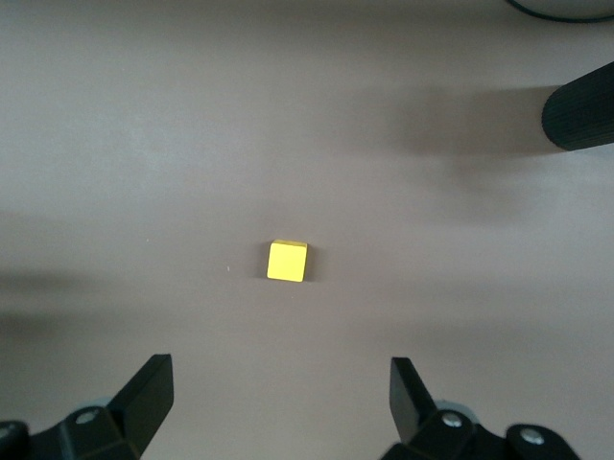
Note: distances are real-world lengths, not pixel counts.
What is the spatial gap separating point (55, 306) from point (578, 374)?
82.3 cm

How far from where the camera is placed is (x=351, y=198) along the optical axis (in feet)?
1.819

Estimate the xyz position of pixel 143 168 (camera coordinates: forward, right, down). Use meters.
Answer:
(0.557, -0.250, -0.096)

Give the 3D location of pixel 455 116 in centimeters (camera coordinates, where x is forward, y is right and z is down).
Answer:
(54.1, 21.3, -16.9)

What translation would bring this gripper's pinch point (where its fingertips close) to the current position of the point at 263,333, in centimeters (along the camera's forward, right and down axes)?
(41.1, -6.0, 9.8)

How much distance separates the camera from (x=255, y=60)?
0.540 meters

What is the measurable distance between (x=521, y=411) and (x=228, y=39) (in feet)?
2.366

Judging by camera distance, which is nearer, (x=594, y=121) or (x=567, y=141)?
(x=594, y=121)

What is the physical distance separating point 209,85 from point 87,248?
31.2 cm

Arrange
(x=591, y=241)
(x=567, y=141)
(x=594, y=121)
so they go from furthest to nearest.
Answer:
(x=591, y=241)
(x=567, y=141)
(x=594, y=121)

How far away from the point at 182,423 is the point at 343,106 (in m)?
0.554

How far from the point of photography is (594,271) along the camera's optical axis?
0.555m

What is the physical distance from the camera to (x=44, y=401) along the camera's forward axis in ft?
1.941

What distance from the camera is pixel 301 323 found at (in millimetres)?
572

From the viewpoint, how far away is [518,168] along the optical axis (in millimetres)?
545

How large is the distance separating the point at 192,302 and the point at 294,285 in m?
0.160

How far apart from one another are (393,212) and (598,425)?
1.519 ft

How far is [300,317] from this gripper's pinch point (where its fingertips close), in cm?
41.4

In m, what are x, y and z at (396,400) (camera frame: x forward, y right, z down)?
(0.139, 0.033, 0.064)

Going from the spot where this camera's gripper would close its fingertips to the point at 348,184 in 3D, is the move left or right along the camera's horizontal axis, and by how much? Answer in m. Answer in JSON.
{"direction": "right", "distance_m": 0.069}

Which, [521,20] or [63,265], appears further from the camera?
[63,265]

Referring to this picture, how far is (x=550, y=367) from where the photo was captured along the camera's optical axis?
56.9cm

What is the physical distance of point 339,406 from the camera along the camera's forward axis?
1.909ft

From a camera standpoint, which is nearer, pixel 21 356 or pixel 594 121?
pixel 594 121

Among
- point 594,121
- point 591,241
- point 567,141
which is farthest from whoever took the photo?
point 591,241

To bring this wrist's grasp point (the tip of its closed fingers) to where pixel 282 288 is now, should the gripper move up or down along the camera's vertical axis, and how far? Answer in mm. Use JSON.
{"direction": "down", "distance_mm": 28}

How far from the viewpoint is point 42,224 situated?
0.568 metres
